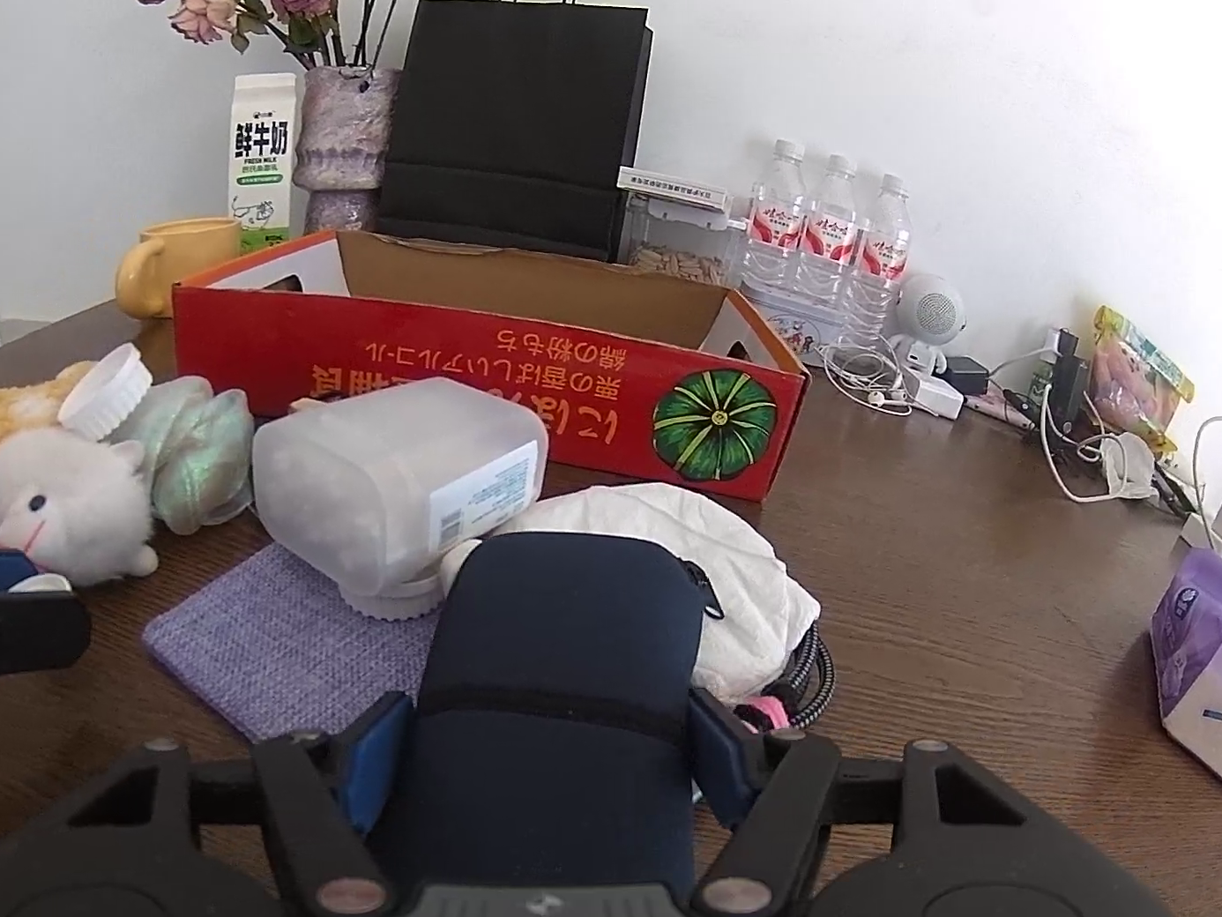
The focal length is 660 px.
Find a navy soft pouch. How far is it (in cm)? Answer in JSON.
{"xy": [543, 765], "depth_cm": 11.4}
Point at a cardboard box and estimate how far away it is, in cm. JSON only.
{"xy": [645, 375], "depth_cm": 28.8}
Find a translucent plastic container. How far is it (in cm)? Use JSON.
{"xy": [386, 479], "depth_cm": 18.0}
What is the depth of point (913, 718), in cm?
20.5
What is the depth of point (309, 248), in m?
0.427
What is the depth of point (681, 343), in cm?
49.3
